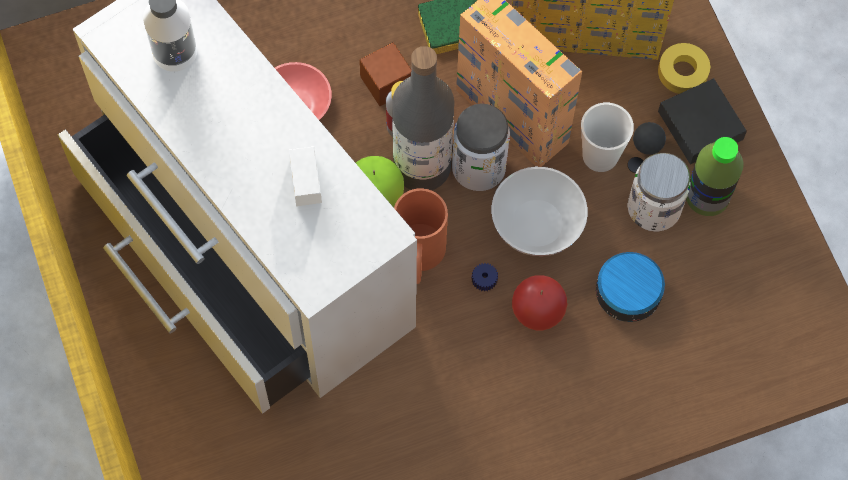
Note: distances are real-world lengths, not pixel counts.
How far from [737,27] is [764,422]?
1.08 meters

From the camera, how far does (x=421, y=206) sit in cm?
229.7

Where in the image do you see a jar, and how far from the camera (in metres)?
[659, 192], 2.261 metres

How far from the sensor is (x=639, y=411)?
2.26 meters

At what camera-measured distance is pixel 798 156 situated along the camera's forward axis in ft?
10.04

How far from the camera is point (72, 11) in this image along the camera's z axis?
2.47 metres

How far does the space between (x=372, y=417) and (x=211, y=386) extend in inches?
8.10

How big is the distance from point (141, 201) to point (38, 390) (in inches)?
26.42

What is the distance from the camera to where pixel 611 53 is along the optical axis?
2443 mm

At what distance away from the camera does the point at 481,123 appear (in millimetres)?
2269

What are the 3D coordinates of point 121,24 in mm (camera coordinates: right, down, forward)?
(-356, -253, 2130)

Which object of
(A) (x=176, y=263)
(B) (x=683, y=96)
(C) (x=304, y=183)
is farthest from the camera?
(B) (x=683, y=96)

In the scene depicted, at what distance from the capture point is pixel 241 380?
220.9cm

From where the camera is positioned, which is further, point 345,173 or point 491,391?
point 491,391

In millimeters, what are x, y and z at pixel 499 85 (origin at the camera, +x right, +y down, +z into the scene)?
(96, -196, 2293)

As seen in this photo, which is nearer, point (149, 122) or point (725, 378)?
point (149, 122)

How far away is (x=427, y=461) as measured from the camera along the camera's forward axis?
7.328 ft

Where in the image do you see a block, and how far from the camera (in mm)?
(305, 176), 2027 mm

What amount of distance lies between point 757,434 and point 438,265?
45.6 centimetres
